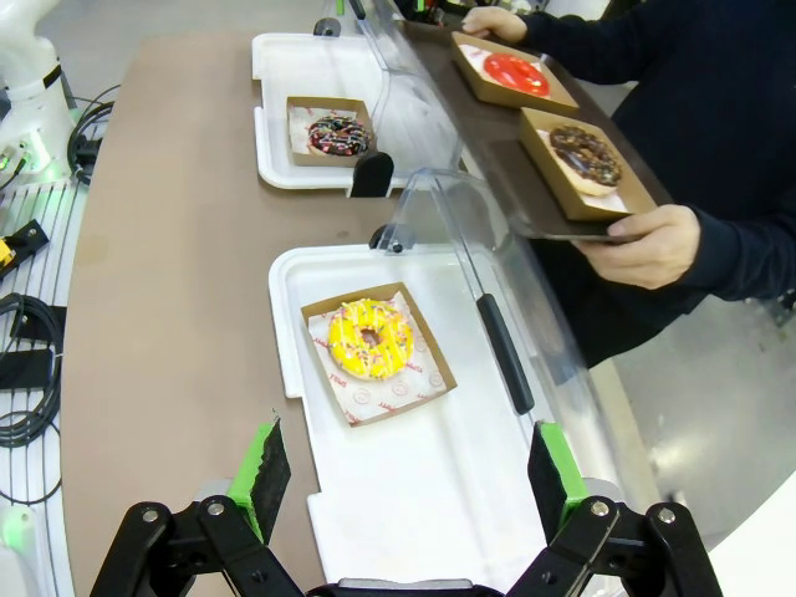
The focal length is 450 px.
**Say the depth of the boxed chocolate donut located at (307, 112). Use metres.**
Roughly 0.673 metres

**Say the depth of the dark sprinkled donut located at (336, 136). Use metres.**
Roughly 0.622 metres

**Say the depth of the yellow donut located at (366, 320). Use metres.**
Roughly 0.490 metres

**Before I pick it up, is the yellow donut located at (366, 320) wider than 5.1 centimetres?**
Yes

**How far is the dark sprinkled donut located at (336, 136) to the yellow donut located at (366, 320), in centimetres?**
Roughly 30.1 centimetres

